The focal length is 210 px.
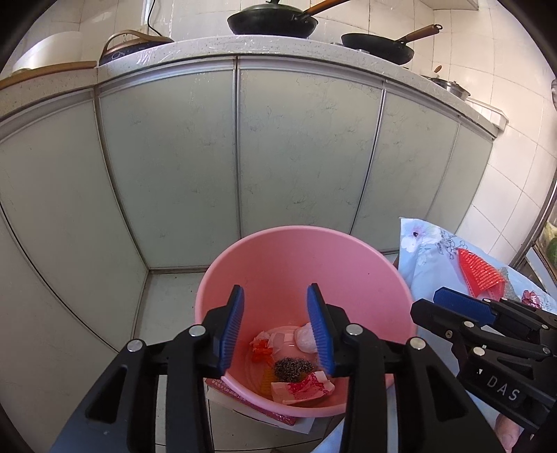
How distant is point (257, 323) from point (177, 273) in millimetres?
551

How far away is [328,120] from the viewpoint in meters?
0.490

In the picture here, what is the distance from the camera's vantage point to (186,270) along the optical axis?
76.4 cm

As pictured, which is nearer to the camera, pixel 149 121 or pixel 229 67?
pixel 229 67

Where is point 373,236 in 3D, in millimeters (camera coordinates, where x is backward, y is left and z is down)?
(-804, -385, -2)

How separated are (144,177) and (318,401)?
64.3 cm

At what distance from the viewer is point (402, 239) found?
0.306m

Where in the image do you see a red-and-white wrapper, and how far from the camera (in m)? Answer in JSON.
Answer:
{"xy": [303, 387], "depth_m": 0.252}

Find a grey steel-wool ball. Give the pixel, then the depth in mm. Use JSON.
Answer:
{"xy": [292, 369], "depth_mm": 293}

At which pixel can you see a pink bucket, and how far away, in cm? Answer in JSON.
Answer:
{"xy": [278, 251], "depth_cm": 29.0}

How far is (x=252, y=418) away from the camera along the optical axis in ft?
0.942

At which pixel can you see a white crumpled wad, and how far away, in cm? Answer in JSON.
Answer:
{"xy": [305, 339], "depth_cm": 33.9}

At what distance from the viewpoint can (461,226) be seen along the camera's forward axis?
2.885 feet

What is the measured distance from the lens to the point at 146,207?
0.561m

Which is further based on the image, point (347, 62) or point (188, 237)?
point (188, 237)

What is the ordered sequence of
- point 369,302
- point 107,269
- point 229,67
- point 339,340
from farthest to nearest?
point 107,269 → point 229,67 → point 369,302 → point 339,340

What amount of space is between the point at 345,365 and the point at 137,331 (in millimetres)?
758

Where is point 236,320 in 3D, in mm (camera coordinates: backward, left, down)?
(-98, 20, 41)

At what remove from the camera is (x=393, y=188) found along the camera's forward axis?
66.2cm

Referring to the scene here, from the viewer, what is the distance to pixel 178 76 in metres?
0.354

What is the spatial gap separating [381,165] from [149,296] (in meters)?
0.920
